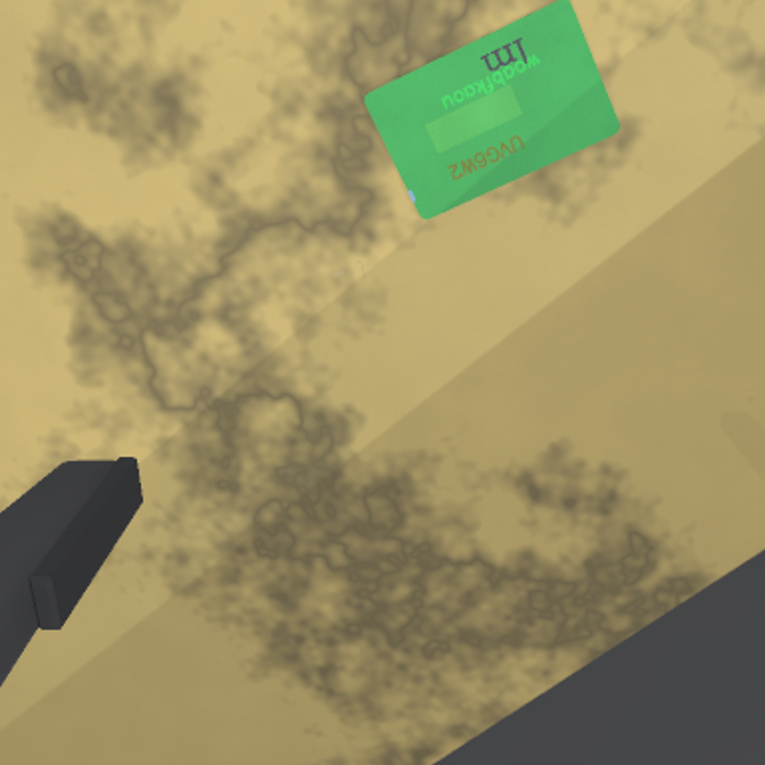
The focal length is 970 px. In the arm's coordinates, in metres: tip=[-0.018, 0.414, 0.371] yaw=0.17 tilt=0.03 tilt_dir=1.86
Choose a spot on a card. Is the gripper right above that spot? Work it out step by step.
Card: at (493, 110)
Where the gripper would land: (498, 143)
Gap right in the picture ≈ -0.002 m
Gap up in the picture ≈ 0.013 m
Picture right, in the arm's axes = (cos(yaw), sin(yaw)) = (cos(0.17), sin(0.17)) = (0.986, 0.169)
Picture up, in the arm's axes = (-sin(yaw), cos(yaw)) = (-0.169, 0.986)
Move = gap right * picture right + gap up * picture up = -0.002 * (0.986, 0.169) + 0.013 * (-0.169, 0.986) = (-0.004, 0.012) m
New position = tip + move = (-0.018, 0.414) + (-0.004, 0.012) = (-0.022, 0.426) m
Length of the move = sqrt((-0.004)^2 + 0.012^2) = 0.013 m
Lined up (within 0.02 m)? 0.013 < 0.02, so yes
